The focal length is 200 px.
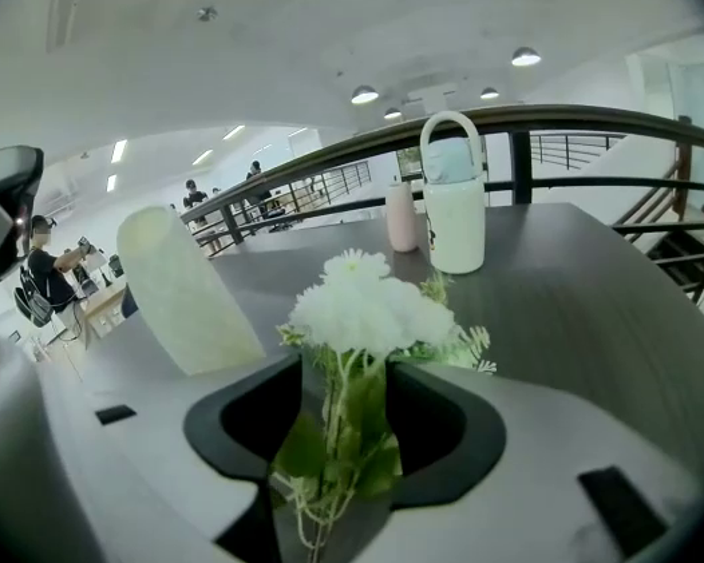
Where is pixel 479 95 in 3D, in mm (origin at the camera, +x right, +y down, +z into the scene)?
(3517, -4815, 3536)

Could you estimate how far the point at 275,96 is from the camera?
2.614 meters

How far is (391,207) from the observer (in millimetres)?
352

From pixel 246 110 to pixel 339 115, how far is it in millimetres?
3096

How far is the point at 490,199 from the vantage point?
5424 mm

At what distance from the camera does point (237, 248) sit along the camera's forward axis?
0.786 metres

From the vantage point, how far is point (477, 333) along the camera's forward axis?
0.197 meters

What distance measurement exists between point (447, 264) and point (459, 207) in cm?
8.5

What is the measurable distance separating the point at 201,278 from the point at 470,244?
0.310 meters

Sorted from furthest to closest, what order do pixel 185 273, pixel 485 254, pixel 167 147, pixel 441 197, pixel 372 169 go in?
pixel 372 169
pixel 167 147
pixel 485 254
pixel 441 197
pixel 185 273

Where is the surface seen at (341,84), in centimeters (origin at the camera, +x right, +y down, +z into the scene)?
(-20.1, -474.5, 356.4)

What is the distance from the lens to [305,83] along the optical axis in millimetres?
2998

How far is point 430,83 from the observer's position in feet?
11.926

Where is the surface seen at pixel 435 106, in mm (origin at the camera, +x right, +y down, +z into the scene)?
(2358, -4686, 4086)

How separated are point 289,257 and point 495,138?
6623 millimetres

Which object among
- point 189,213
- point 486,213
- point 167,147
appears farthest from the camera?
point 167,147

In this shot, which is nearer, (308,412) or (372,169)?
(308,412)

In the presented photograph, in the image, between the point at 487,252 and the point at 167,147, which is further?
the point at 167,147

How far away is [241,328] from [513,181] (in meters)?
0.781

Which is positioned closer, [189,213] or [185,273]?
[185,273]

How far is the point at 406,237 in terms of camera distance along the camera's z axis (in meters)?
0.370

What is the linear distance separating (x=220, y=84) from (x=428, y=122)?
11.739 feet

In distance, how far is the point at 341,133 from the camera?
5.163 metres
